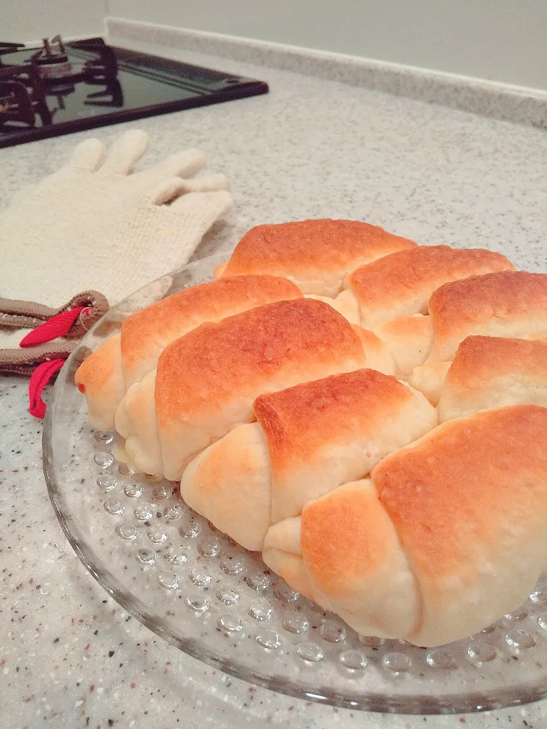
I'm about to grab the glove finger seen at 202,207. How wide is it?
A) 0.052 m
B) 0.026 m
B
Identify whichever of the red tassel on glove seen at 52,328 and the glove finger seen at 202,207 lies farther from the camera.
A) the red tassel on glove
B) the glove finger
B
